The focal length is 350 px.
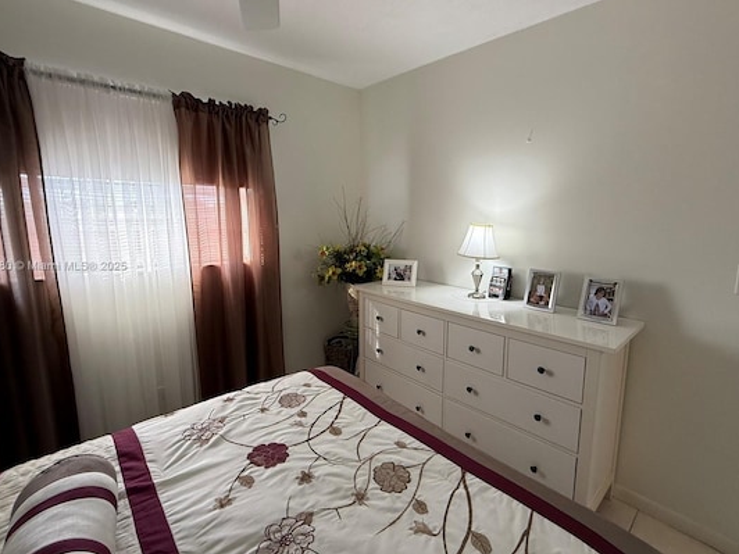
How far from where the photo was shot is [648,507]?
5.34ft

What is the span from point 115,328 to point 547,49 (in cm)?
270

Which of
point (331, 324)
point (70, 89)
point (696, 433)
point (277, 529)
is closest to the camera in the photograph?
point (277, 529)

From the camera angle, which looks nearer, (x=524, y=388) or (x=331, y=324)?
(x=524, y=388)

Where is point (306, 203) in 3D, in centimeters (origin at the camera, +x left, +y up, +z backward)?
(46, 56, -267)

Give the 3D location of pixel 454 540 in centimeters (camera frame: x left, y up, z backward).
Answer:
(-20, -60, -81)

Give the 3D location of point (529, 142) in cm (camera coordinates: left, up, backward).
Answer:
(-89, 74, -186)

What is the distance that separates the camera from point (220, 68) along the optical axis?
2198 millimetres

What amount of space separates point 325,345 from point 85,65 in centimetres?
219

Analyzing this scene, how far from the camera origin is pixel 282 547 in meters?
0.83

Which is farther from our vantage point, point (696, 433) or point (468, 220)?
point (468, 220)

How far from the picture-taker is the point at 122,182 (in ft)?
6.29

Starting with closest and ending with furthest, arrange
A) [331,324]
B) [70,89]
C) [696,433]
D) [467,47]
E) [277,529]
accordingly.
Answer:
[277,529]
[696,433]
[70,89]
[467,47]
[331,324]

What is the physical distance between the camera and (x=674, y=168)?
4.61 ft

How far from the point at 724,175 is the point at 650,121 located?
36 cm

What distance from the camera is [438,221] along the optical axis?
2414 millimetres

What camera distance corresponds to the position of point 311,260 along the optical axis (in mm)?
2779

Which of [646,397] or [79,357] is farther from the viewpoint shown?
[79,357]

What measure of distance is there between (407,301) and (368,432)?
91cm

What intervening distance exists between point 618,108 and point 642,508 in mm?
1897

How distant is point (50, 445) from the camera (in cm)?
184

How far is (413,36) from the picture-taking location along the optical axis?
1.98 m

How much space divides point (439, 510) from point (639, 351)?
1.30 meters
